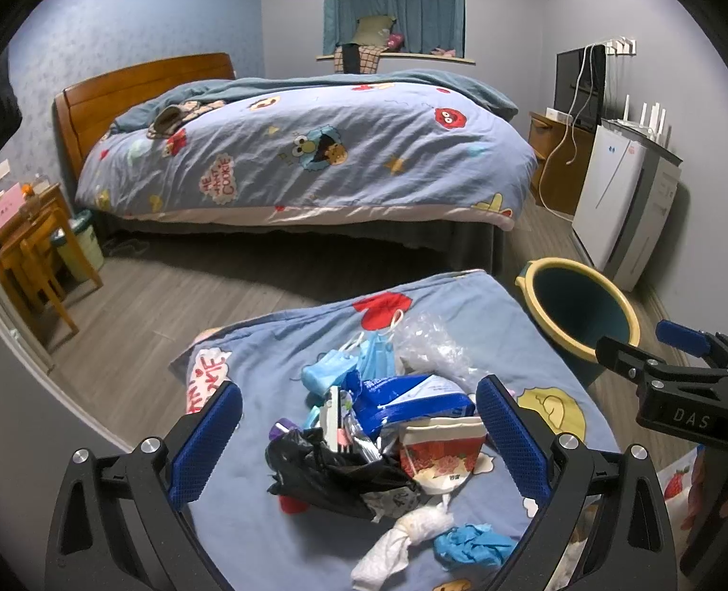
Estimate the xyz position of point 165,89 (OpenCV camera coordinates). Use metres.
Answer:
(-1.474, -1.556, 1.381)

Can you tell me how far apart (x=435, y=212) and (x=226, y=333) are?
441 mm

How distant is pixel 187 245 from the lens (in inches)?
41.34

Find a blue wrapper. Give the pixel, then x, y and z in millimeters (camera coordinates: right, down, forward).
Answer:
(408, 400), at (40, 93, 247)

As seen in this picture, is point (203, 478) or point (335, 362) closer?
point (203, 478)

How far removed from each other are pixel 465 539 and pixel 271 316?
15.01 inches

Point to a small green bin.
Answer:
(90, 248)

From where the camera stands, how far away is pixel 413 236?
2.318 feet

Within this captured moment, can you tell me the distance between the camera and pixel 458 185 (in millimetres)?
517

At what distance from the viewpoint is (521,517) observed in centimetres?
20.9

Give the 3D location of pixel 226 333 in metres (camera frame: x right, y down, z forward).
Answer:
(-0.205, 0.057, 0.401)

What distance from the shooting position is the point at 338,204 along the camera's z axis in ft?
2.192

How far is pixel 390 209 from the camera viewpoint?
1.987ft

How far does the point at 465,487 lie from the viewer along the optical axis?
24.8cm

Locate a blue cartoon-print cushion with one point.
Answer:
(275,547)

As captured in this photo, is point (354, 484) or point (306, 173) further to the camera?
point (306, 173)

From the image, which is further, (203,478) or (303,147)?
(303,147)

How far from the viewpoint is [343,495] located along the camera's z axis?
0.195 metres

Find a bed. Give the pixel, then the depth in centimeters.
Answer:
(313,148), 65.2 centimeters

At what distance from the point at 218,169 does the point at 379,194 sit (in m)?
0.503

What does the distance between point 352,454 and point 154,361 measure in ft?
2.256

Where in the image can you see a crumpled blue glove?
[474,545]

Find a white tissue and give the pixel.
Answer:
(403, 538)
